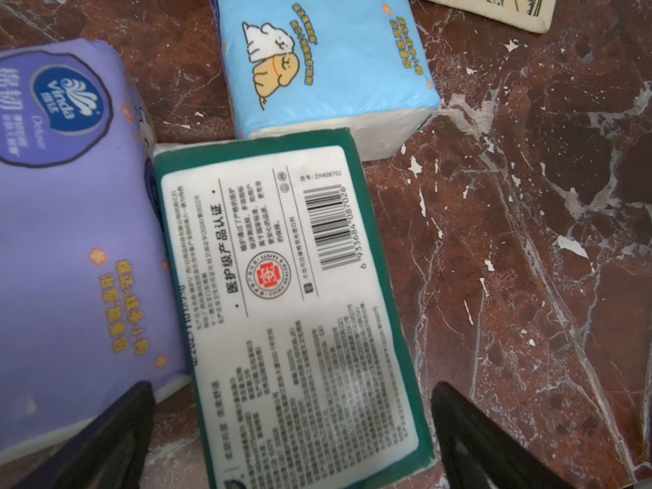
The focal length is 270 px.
Which horizontal direction in the image must a gripper holding the lilac tissue pack near (32,236) go to deliver it to the dark green tissue pack near (287,296), left or right?
right
Should someone who says the lilac tissue pack near (32,236) appears left of the gripper in the wrist camera view be corrected?
no
Scrolling through this picture from its upper end, which of the blue tissue pack near (324,67) or the lilac tissue pack near (32,236) do you come across first?
the blue tissue pack
